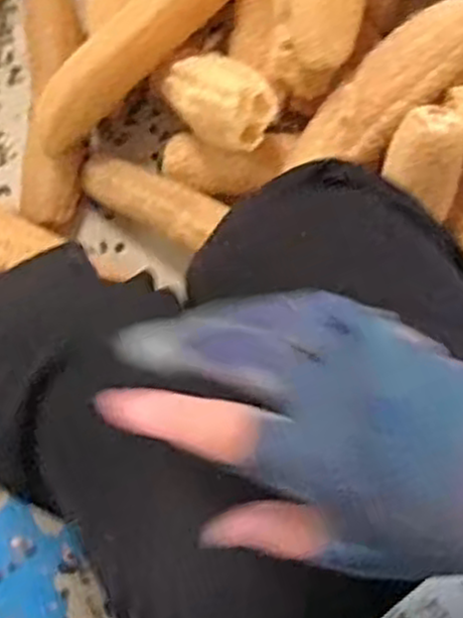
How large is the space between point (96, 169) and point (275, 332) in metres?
0.54

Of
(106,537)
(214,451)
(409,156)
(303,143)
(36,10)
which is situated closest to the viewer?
(214,451)

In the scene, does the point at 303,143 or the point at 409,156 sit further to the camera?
the point at 303,143

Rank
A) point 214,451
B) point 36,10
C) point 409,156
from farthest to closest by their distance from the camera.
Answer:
point 36,10 > point 409,156 > point 214,451

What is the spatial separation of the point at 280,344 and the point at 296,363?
0.39 inches

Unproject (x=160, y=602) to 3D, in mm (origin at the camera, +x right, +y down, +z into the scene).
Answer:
(-34, 144, 408)

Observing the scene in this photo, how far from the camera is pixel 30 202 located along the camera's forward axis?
0.78 m

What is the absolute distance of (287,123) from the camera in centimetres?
74.1

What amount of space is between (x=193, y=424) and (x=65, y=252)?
1.601 ft

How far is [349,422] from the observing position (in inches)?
10.47

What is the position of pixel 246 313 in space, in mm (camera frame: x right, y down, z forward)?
(6, 1, 294)

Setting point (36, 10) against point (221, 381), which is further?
point (36, 10)

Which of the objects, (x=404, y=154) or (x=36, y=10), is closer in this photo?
(x=404, y=154)

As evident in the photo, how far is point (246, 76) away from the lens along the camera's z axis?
69.3 cm

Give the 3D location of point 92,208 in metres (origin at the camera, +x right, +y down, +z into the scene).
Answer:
(-0.144, -0.105, 0.819)

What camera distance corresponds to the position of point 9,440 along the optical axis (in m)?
0.42

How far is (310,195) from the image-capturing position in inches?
17.18

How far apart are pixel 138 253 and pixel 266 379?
54.7 cm

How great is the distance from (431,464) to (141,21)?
0.58m

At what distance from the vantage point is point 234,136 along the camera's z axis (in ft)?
2.19

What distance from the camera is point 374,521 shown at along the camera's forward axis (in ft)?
0.87

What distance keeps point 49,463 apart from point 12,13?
2.015 ft

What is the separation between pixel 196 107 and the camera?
2.250 feet
